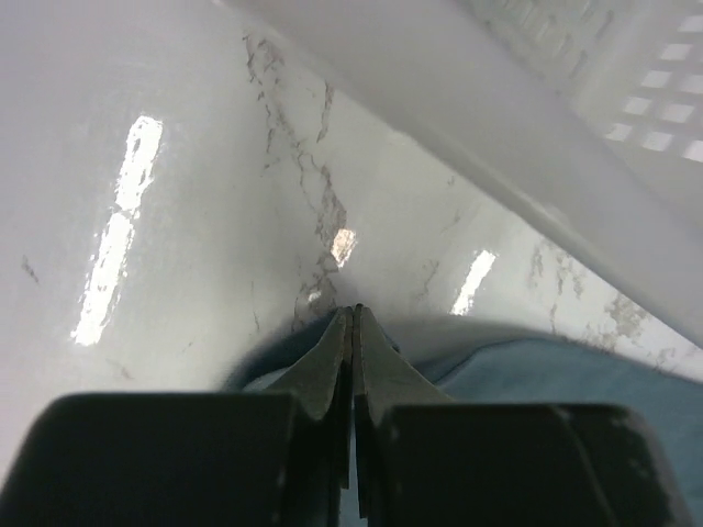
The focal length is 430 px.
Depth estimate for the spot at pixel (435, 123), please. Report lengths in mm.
Its depth is about 155mm.
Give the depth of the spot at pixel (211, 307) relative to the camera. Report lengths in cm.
15.5cm.
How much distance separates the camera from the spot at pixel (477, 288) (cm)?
18.5cm.
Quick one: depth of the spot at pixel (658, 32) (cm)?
Approximately 15.0cm.
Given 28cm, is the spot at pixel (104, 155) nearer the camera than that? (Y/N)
Y
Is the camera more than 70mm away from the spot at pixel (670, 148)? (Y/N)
Y
